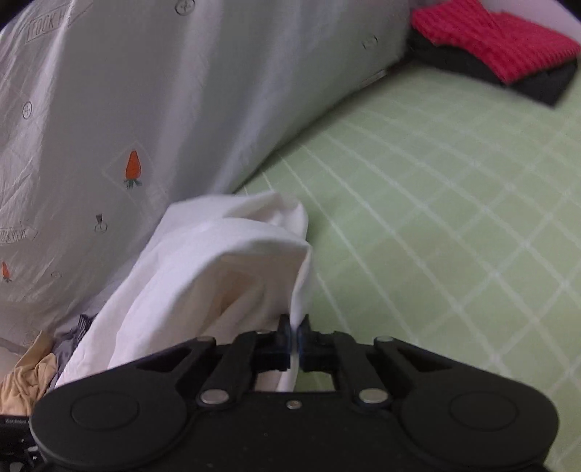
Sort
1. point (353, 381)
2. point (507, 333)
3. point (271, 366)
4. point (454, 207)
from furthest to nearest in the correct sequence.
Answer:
1. point (454, 207)
2. point (507, 333)
3. point (271, 366)
4. point (353, 381)

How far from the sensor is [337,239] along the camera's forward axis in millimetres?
230

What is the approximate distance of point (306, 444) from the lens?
0.042 metres

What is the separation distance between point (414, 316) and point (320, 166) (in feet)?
0.716

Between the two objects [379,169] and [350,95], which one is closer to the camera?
[379,169]

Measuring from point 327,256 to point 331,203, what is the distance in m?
0.063

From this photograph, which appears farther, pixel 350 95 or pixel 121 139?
pixel 350 95

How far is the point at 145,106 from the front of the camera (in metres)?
0.301

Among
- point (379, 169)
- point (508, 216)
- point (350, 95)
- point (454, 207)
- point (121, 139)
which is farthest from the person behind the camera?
point (350, 95)

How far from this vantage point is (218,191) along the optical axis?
42.3cm

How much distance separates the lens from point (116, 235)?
1.409 ft

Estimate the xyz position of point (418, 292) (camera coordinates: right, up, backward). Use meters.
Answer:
(0.081, -0.027, -0.164)

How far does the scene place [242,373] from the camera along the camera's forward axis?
0.067 m

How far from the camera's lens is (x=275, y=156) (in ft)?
1.329

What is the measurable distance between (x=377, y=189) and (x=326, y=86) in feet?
0.823

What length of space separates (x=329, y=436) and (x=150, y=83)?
0.416m

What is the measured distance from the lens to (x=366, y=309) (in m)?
0.181

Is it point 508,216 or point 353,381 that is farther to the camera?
point 508,216

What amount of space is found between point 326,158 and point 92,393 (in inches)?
12.67

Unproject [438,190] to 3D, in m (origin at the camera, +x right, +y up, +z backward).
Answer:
(0.117, 0.051, -0.198)

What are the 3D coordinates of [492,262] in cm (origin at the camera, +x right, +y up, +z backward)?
(12.9, -0.7, -14.4)

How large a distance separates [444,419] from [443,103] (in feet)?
1.076

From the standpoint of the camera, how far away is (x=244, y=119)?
358mm
